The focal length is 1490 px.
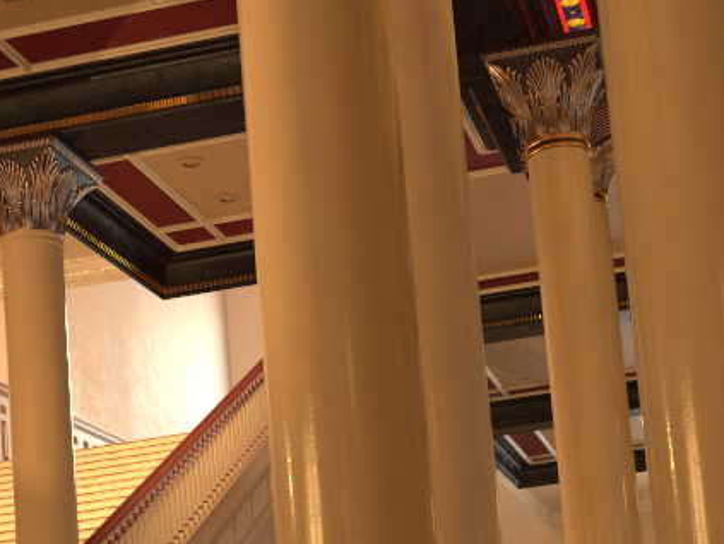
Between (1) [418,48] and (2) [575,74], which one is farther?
(2) [575,74]

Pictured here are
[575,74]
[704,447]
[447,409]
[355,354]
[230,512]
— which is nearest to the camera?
[704,447]

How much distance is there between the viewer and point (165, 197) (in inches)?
431

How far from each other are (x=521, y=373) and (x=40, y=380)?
7.99 m

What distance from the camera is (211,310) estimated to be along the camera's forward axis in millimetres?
27081

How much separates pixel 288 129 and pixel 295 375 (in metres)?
0.55

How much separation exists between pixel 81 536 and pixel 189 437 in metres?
1.65

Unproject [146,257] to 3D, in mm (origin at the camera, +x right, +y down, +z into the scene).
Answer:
(-1612, -73, 11694)

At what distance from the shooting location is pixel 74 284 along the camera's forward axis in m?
12.3

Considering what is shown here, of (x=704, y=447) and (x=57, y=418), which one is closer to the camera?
(x=704, y=447)

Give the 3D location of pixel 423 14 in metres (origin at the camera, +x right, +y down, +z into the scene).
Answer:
(0.17, -0.70, 4.41)

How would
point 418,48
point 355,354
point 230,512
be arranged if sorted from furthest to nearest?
point 230,512 > point 418,48 > point 355,354

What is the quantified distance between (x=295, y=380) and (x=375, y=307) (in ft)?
0.77

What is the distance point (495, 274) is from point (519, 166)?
295cm

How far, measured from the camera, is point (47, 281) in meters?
9.12

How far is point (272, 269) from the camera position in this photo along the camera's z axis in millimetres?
3357

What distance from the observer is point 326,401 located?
3.20m

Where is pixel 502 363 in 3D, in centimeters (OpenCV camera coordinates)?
(146, 94, 1561)

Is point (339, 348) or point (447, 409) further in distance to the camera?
point (447, 409)

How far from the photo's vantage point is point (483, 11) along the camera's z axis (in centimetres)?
818

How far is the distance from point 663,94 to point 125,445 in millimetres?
15360

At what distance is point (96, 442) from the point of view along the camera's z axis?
21469 millimetres

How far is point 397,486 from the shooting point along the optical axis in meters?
3.16
